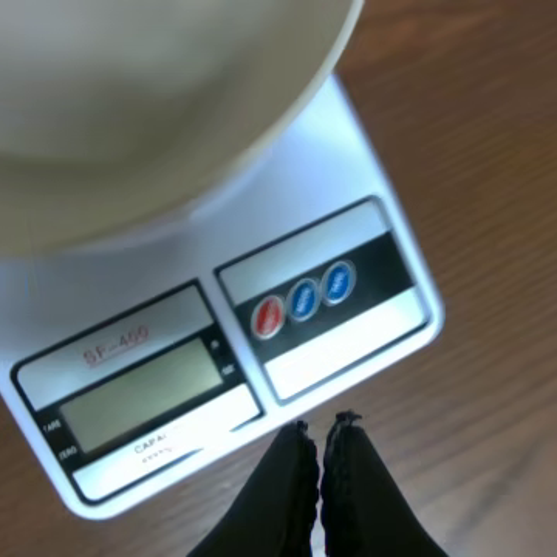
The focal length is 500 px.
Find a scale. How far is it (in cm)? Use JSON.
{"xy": [161, 345], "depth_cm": 17.2}
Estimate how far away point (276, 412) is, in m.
0.18
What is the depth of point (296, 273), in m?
0.18
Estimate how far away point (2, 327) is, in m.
0.16
